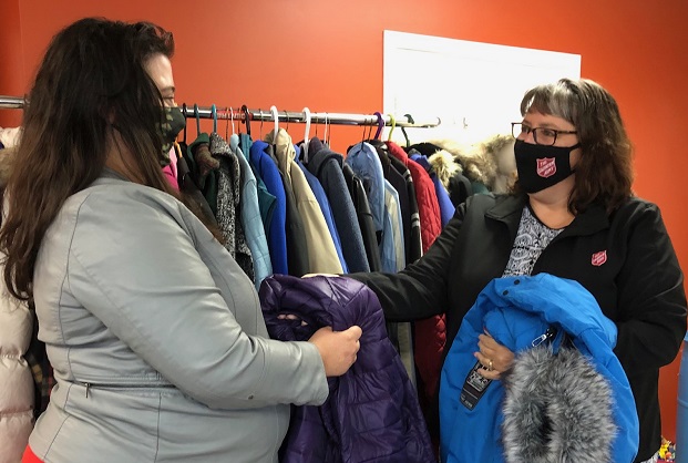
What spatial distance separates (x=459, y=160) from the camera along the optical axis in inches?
81.4

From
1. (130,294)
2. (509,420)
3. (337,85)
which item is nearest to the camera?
(130,294)

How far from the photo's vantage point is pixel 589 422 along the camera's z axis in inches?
43.8

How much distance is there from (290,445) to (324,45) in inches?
70.6

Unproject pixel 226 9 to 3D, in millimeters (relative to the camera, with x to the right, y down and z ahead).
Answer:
(-460, -870, 2277)

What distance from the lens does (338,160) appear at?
164 centimetres

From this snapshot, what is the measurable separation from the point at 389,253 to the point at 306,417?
0.65 m

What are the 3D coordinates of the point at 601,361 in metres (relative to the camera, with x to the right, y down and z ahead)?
(0.51, 0.26, 1.15)

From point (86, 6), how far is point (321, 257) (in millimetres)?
1329

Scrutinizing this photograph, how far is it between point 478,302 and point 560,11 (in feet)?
7.58

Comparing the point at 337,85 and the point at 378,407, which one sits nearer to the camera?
the point at 378,407

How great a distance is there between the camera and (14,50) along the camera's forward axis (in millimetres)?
1977

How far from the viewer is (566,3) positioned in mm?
3088

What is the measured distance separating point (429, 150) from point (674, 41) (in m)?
2.26

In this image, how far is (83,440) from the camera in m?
0.97

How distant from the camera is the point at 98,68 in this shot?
3.11 ft

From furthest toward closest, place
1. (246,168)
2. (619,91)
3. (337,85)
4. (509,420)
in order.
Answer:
(619,91)
(337,85)
(246,168)
(509,420)

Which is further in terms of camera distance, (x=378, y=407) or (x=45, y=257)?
(x=378, y=407)

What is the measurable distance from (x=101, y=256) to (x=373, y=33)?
6.59ft

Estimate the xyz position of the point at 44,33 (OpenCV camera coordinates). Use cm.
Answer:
(-103, -68, 200)

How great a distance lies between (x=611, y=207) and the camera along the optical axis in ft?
4.98

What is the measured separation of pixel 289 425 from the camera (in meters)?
1.21

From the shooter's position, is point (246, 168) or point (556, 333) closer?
point (556, 333)
